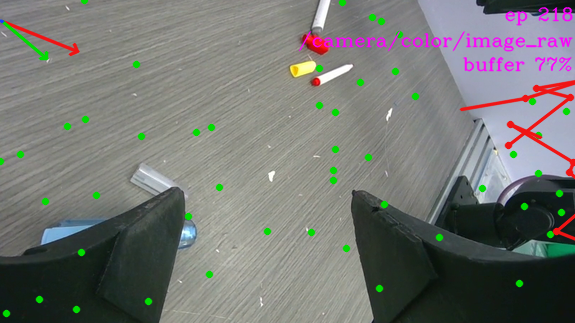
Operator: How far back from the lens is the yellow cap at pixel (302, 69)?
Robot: 0.326m
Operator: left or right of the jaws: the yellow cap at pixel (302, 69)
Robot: right
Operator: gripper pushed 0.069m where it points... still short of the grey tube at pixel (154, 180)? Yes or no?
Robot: no
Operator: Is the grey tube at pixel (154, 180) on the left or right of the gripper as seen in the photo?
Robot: left
